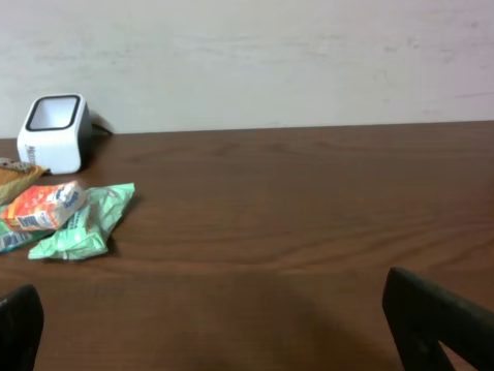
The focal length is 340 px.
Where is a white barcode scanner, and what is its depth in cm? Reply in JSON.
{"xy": [54, 144], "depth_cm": 47.0}
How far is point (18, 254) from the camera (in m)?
0.354
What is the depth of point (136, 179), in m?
0.474
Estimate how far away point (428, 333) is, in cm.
7.7
